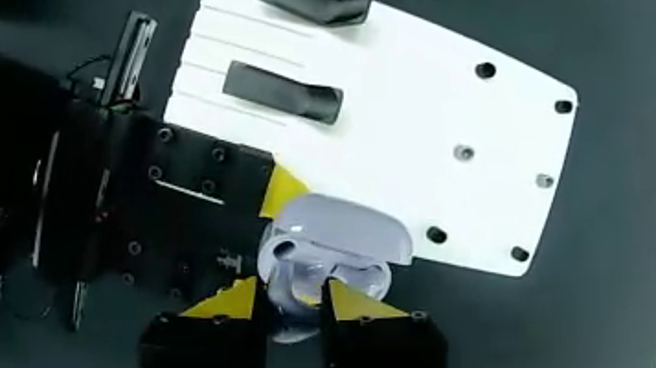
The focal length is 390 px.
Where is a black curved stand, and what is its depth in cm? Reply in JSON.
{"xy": [282, 94], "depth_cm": 22.4}
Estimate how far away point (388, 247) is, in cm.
11.8
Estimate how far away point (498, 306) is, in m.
0.272
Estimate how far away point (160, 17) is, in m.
0.251
